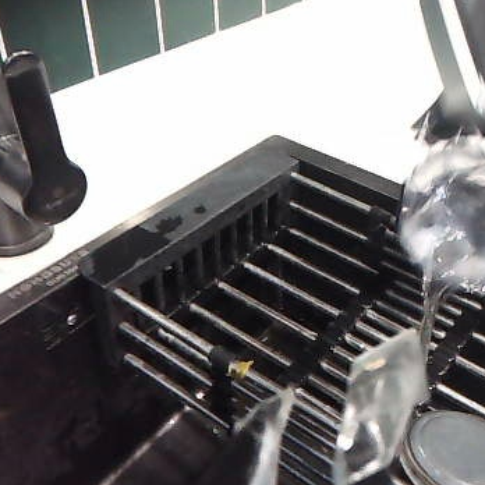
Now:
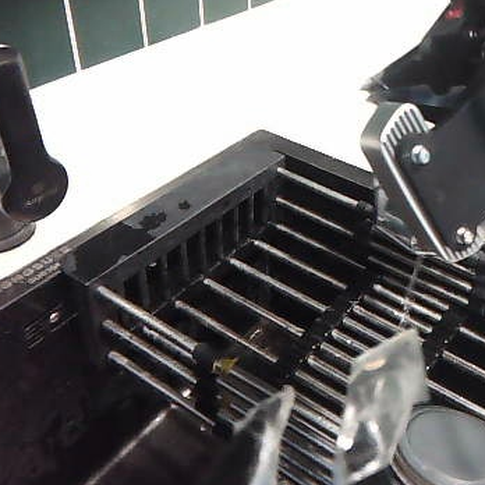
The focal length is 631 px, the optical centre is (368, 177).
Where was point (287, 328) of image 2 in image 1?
[300, 331]
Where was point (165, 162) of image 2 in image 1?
[180, 167]
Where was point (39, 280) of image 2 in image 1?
[58, 283]
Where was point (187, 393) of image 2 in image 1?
[201, 395]
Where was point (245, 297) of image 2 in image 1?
[259, 301]
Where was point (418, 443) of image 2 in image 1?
[431, 448]
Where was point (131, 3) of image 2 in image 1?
[148, 10]
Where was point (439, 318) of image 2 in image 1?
[452, 323]
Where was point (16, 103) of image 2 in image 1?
[37, 109]
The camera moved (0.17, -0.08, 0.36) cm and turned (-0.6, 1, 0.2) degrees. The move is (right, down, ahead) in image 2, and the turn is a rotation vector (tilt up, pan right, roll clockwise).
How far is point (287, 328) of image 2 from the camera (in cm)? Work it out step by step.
Same point in image 1: (300, 331)
Lens distortion: small
Corrected for the turn = (300, 331) rotated by (0.6, -1, -0.2) degrees = (290, 325)
Parallax in x = 290 - 287 = 3 px, too small to triangulate
Depth ~ 49.1 cm
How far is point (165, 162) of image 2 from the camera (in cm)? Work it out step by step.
Same point in image 1: (180, 167)
Lens distortion: small
Corrected for the turn = (180, 167) rotated by (0.6, -1, -0.2) degrees = (168, 161)
Parallax in x = 168 - 165 = 3 px, too small to triangulate
Depth ~ 55.2 cm
